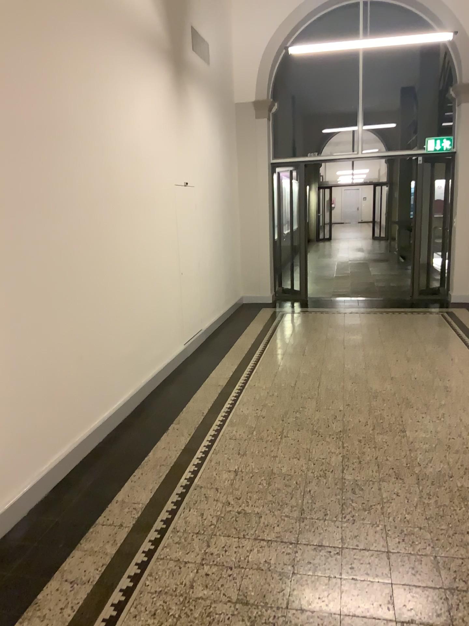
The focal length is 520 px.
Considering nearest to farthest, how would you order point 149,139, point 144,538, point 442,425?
point 144,538 → point 442,425 → point 149,139

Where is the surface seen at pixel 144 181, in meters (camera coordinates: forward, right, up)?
(4.36, -0.75, 1.05)

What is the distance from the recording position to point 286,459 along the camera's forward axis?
312cm

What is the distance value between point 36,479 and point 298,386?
2.26 metres

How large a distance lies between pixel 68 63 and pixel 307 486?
9.20ft

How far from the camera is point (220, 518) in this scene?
2.56 meters

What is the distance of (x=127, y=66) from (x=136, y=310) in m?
1.88

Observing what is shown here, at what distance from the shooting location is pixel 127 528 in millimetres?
2518

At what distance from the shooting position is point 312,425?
3.59 metres

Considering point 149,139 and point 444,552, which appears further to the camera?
point 149,139

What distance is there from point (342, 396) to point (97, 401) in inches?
73.6

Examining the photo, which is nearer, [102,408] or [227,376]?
[102,408]

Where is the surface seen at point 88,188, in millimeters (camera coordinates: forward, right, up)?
(3346, -936, 757)

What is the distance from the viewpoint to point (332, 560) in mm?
2242

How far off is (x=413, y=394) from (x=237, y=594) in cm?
251

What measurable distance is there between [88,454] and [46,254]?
129 centimetres

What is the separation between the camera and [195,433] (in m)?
3.54

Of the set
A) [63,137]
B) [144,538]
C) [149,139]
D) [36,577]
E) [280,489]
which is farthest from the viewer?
[149,139]

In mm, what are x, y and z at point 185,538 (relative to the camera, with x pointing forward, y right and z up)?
(2420, -222, -1077)

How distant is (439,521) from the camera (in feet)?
8.14

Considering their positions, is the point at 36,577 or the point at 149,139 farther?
the point at 149,139

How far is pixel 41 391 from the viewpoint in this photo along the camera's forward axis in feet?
9.37

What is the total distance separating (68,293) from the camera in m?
3.12
